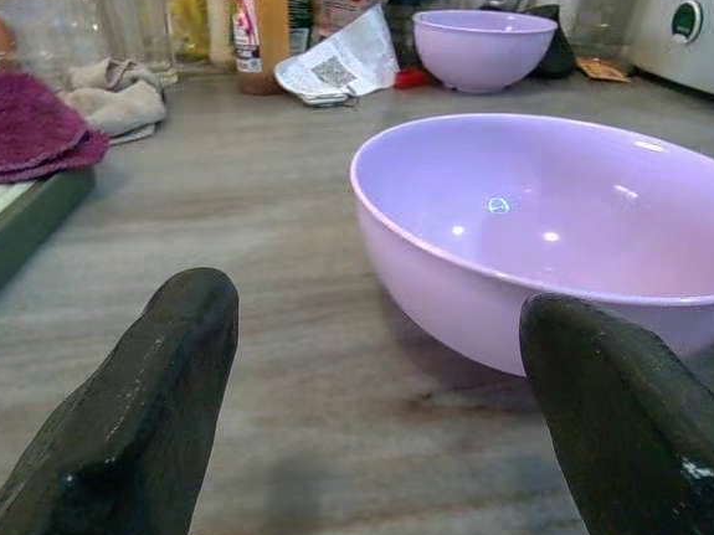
Find the distance between pixel (x=112, y=405) and the camera. A rough figure will do. Tell me briefly. Answer: Pixel (x=112, y=405) sits about 6 cm away.
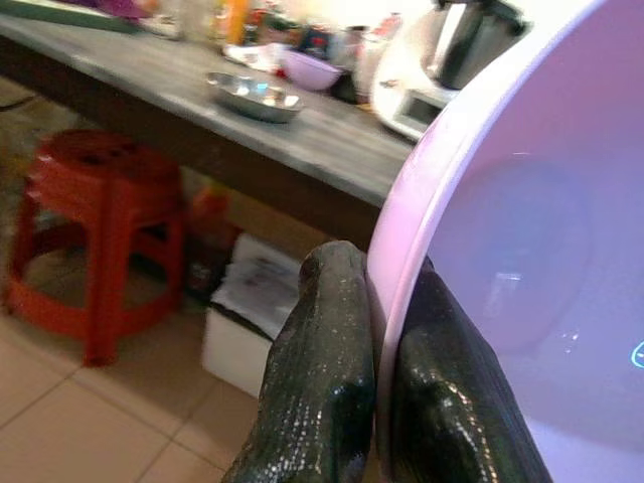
Find the distance between pixel (x=240, y=109) and the camera. A rough figure will do. Tell me briefly. Answer: Pixel (x=240, y=109) sits about 59 cm away.
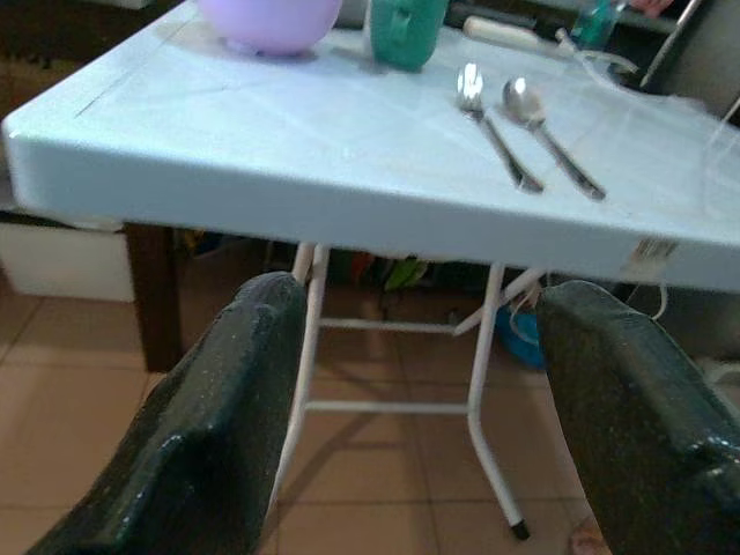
Find the distance between pixel (x=547, y=187) and the camera. A rough figure will do. Tell me briefly. Answer: Pixel (x=547, y=187) sits about 31 cm away.
